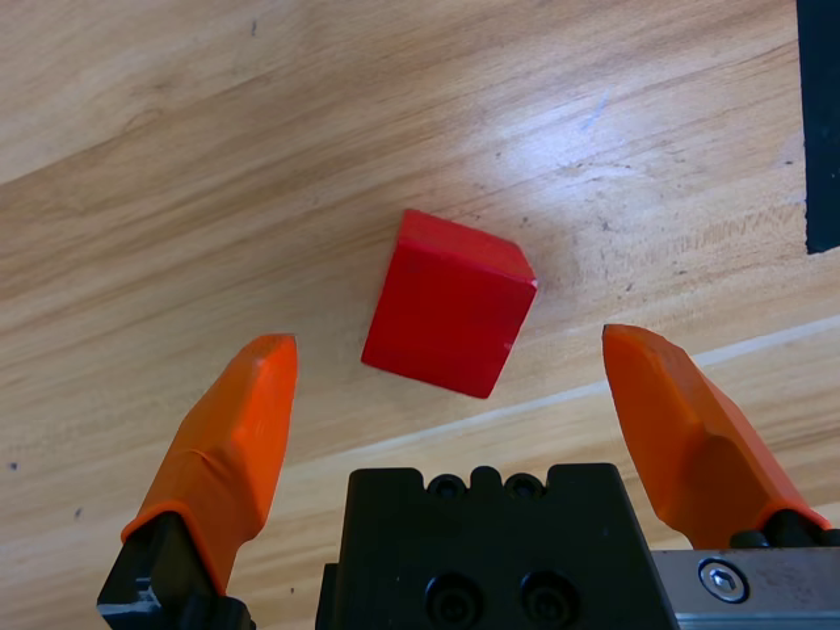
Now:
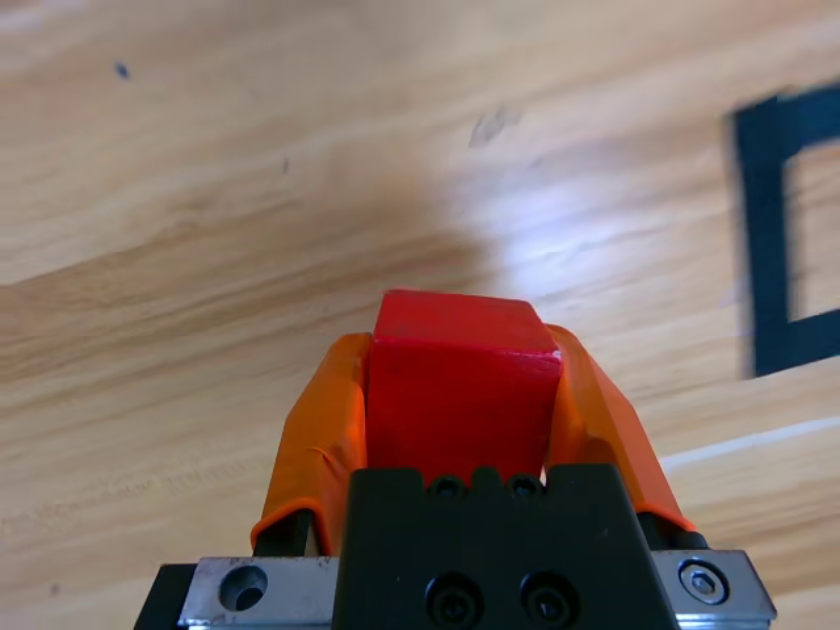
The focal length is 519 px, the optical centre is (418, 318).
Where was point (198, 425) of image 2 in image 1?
[194, 340]
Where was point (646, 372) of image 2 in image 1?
[685, 253]
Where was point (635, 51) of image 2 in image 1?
out of view
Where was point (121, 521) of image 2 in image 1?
[131, 445]
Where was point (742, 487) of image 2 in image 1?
[799, 384]
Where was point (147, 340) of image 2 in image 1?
[130, 248]
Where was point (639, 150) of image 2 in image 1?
out of view
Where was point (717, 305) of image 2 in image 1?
[770, 166]
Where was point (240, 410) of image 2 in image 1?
[236, 320]
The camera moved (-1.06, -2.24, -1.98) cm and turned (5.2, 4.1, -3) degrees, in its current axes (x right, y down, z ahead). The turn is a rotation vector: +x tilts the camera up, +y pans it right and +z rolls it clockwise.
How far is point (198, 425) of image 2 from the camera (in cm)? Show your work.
Same point in image 1: (194, 340)
Lens distortion: small
With the camera's turn undone = (194, 340) rotated by (-5.2, -4.1, 3) degrees = (144, 376)
Parallax in x = 144 - 198 = -54 px
Pixels from centre = 144 - 418 = -274 px
Depth = (focal length · move right - pixels from centre · move ahead) / parallax = (519 · (-1.06) - (-274) · (-1.98)) / (-54) = (-550.14 - 542.52) / (-54) = -1092.66 / (-54) = 20.2 cm
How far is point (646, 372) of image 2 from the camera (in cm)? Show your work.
Same point in image 1: (685, 253)
Lens distortion: small
With the camera's turn undone = (685, 253) rotated by (-5.2, -4.1, 3) degrees = (640, 314)
Parallax in y = 314 - 372 = -58 px
Pixels from centre = 314 - 318 = -4 px
Depth = (focal length · move down - pixels from centre · move ahead) / parallax = (519 · (-2.24) - (-4) · (-1.98)) / (-58) = (-1162.56 - 7.92) / (-58) = -1170.48 / (-58) = 20.2 cm
